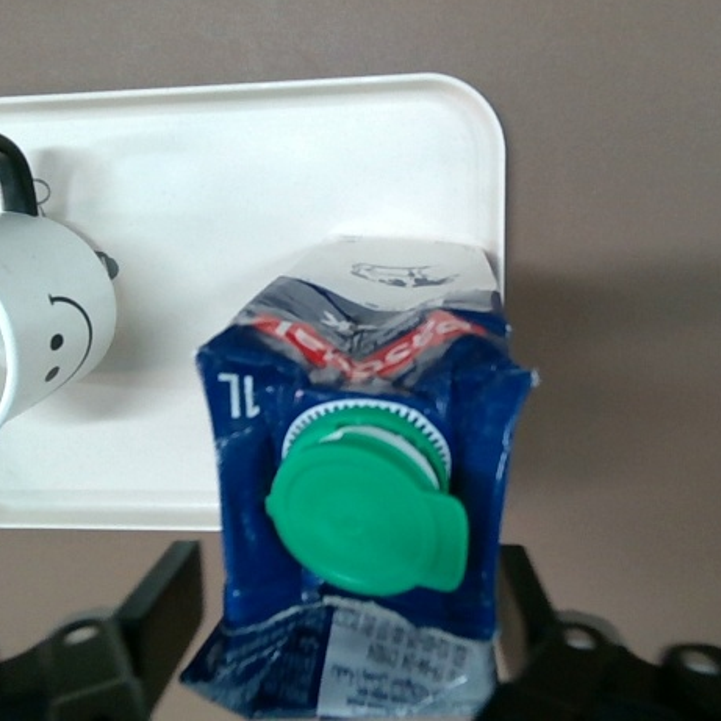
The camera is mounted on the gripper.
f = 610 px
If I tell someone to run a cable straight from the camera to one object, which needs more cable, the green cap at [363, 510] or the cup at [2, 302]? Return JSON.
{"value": "the cup"}

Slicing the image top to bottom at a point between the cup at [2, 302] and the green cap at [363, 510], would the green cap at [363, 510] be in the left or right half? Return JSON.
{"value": "right"}

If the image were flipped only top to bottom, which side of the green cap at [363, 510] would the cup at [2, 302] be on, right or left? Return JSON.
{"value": "left"}

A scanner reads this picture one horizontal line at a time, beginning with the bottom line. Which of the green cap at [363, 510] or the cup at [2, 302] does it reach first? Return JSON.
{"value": "the green cap"}

